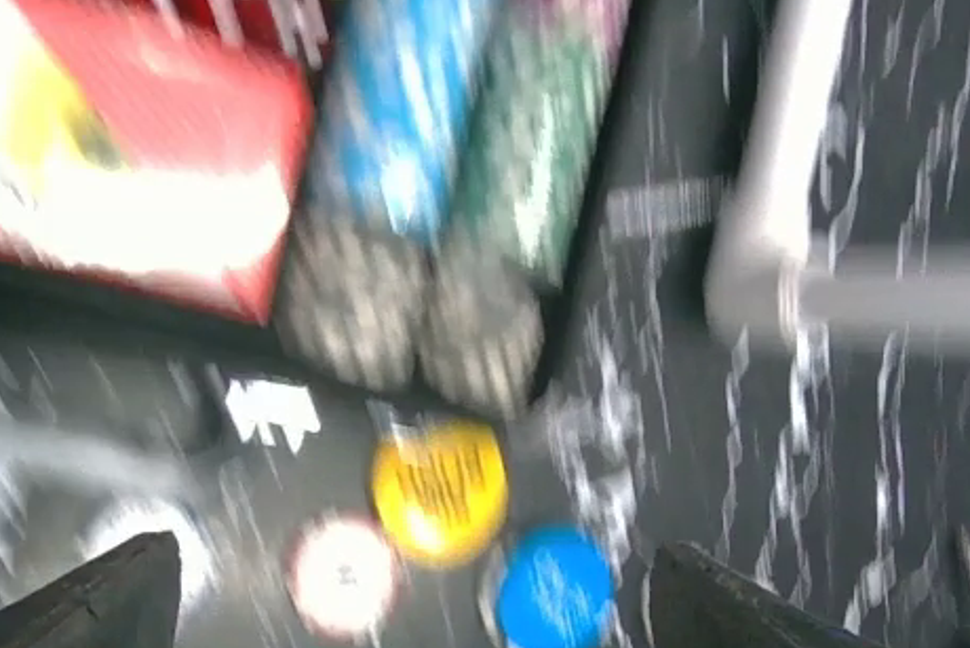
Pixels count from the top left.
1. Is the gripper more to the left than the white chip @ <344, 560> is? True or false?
False
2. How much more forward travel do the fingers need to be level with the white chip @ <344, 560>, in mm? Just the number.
88
